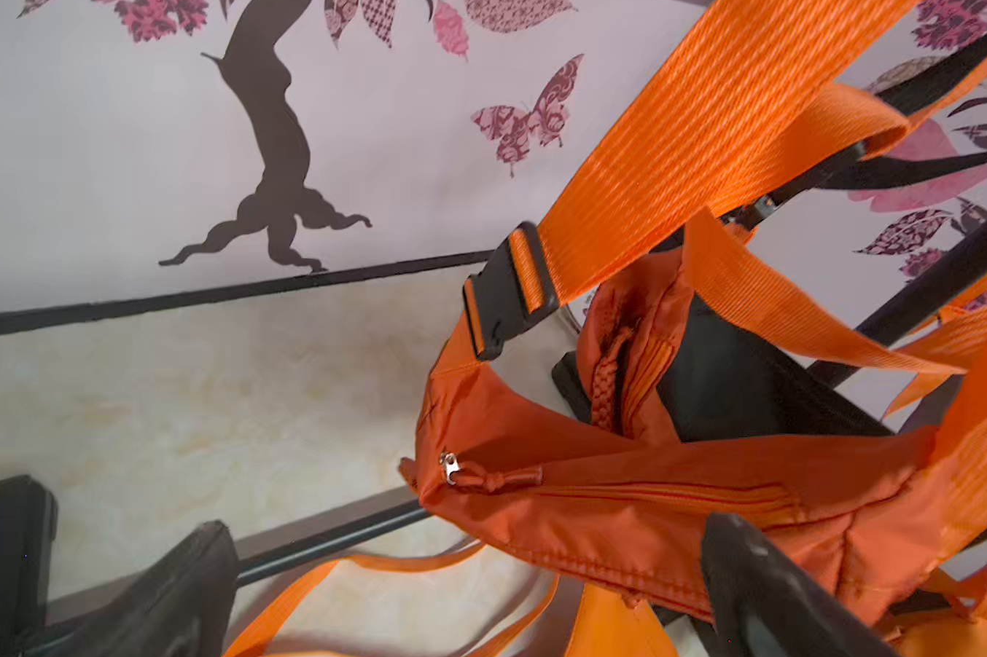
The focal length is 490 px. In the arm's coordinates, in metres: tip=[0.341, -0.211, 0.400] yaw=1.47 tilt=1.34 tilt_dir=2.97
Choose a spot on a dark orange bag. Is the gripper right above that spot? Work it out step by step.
Dark orange bag: pixel (668, 492)
Where the gripper would land: below the picture
Error right in the picture ≈ 0.131 m
Error up in the picture ≈ 0.076 m
Picture right, in the arm's axes = (cos(yaw), sin(yaw)) = (cos(1.47), sin(1.47)) = (0.101, 0.995)
Picture up, in the arm's axes = (-sin(yaw), cos(yaw)) = (-0.995, 0.101)
Move = error right * picture right + error up * picture up = 0.131 * (0.101, 0.995) + 0.076 * (-0.995, 0.101) = (-0.062, 0.138) m
Goal = tip + move = (0.341, -0.211) + (-0.062, 0.138) = (0.279, -0.073) m
Length of the move = sqrt((-0.062)^2 + 0.138^2) = 0.151 m
Lined up (within 0.02 m)? 0.151 >= 0.02, so no
